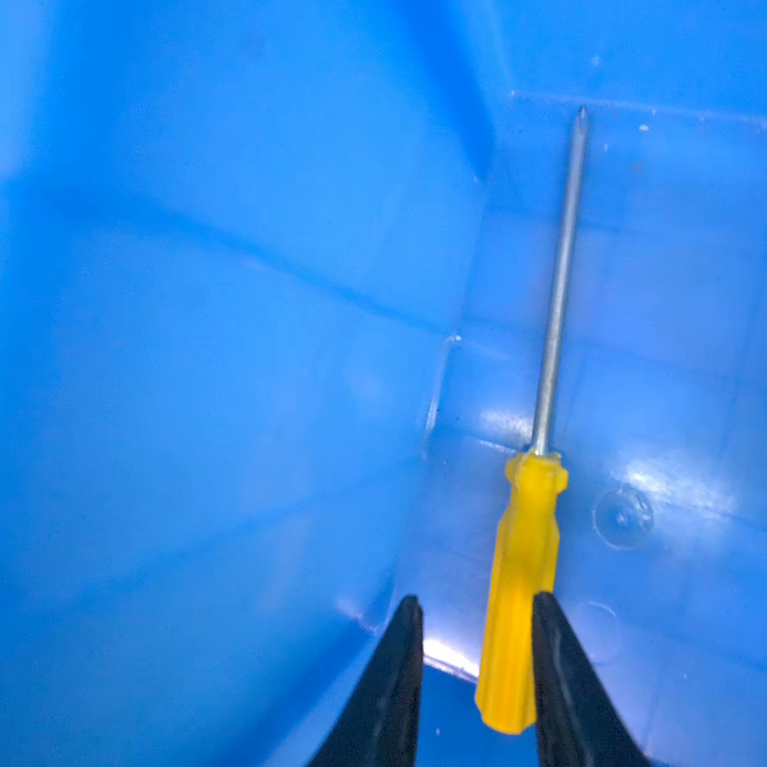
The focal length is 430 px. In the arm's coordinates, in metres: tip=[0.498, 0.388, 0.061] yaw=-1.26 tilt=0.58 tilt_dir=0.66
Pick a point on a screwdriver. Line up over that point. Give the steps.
Screwdriver: pixel (526, 536)
Going straight down, the gripper lands at: (478, 562)
Error right in the picture ~ 0.016 m
Error up in the picture ~ 0.013 m
Picture right, in the arm's axes = (cos(yaw), sin(yaw)) = (cos(-1.26), sin(-1.26)) = (0.306, -0.952)
Picture up, in the arm's axes = (-sin(yaw), cos(yaw)) = (0.952, 0.306)
Move = error right * picture right + error up * picture up = 0.016 * (0.306, -0.952) + 0.013 * (0.952, 0.306) = (0.017, -0.011) m
New position = tip + move = (0.498, 0.388) + (0.017, -0.011) = (0.515, 0.377) m
Length of the move = sqrt(0.017**2 + (-0.011)**2) = 0.02025 m
Lined up before the move (within 0.02 m)? 0.02025 >= 0.02, so no
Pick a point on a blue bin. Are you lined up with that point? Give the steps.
Blue bin: pixel (165, 235)
Going straight down, the gripper lands at: (478, 562)
Error right in the picture ~ -0.020 m
Error up in the picture ~ 0.061 m
Picture right, in the arm's axes = (cos(yaw), sin(yaw)) = (cos(-1.26), sin(-1.26)) = (0.306, -0.952)
Picture up, in the arm's axes = (-sin(yaw), cos(yaw)) = (0.952, 0.306)
Move = error right * picture right + error up * picture up = -0.020 * (0.306, -0.952) + 0.061 * (0.952, 0.306) = (0.052, 0.038) m
New position = tip + move = (0.498, 0.388) + (0.052, 0.038) = (0.550, 0.426) m
Length of the move = sqrt(0.052**2 + 0.038**2) = 0.064 m
Lined up (within 0.02 m)? 0.064 >= 0.02, so no
